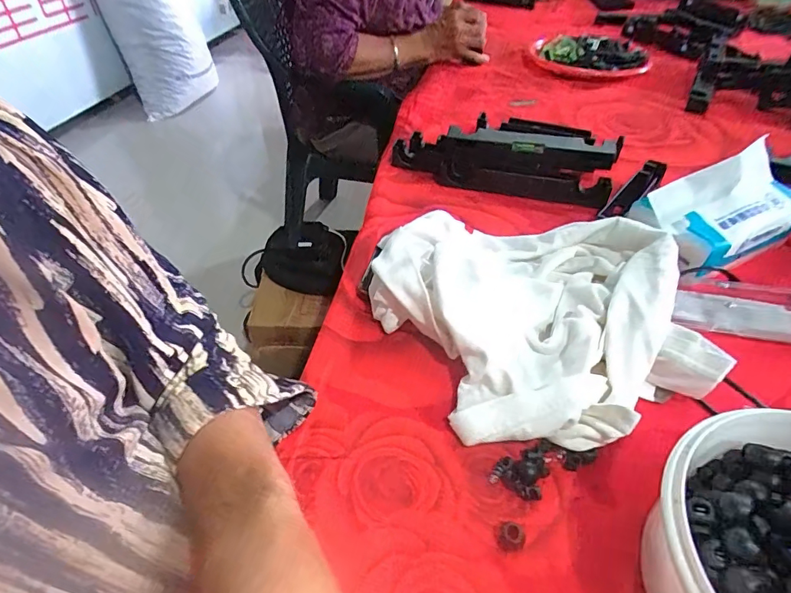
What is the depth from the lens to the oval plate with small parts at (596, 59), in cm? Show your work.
Edge pixels: (531, 59), (648, 55)
Actual size parallel to the image plane ≈ 22.6 cm
Size in pixels = √((648 - 531)² + (59 - 55)²) = 117 px
Focal length ≈ 460 px
Depth = focal length × actual size / size in pixels = 460 × 22.6 / 117 = 88.9 cm
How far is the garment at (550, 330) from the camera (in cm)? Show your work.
Edge pixels: (384, 332), (714, 344)
Actual size parallel to the image plane ≈ 27.4 cm
Size in pixels = √((714 - 384)² + (344 - 332)²) = 330 px
Depth = focal length × actual size / size in pixels = 460 × 27.4 / 330 = 38.2 cm
